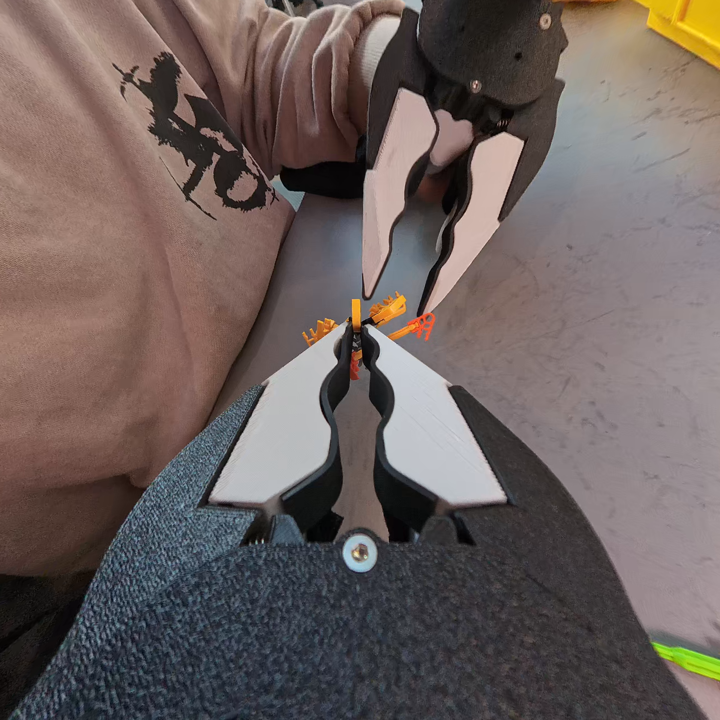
range to the spot at (335, 61) - 0.240 metres
range to the spot at (240, 169) - 0.275 metres
camera depth of the spot at (385, 88) - 0.149 metres
closer: the spot at (62, 360) or the spot at (379, 209) - The spot at (379, 209)
Euclidean the spot at (62, 360)–the spot at (12, 426) - 0.042 metres
